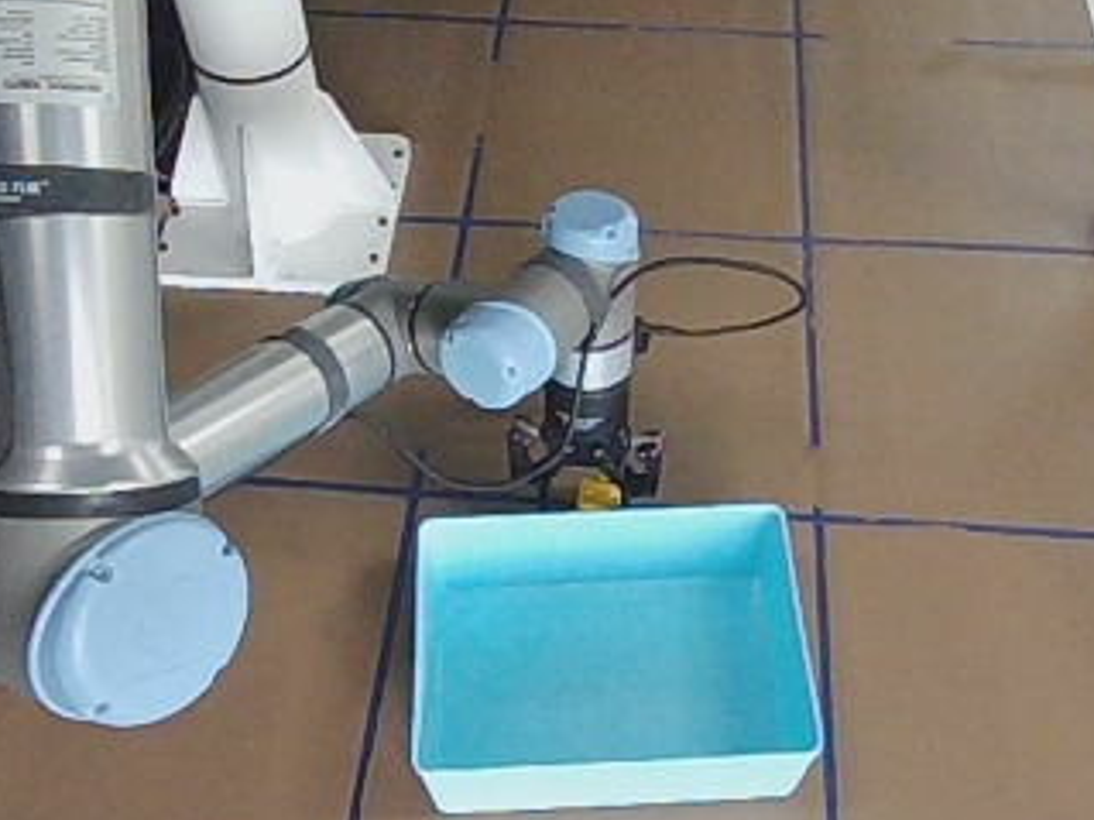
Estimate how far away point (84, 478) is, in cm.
63.2
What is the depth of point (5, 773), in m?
1.08
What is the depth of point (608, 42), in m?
1.69
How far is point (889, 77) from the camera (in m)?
1.64
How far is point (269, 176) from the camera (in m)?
1.37
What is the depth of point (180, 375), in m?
1.34
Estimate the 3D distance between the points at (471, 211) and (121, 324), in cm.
91.0
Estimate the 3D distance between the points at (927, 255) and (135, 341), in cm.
104.5
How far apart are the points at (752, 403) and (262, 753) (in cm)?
60.7
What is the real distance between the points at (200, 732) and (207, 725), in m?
0.008
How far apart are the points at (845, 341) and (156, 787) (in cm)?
83.0
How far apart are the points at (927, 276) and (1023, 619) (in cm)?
45.4
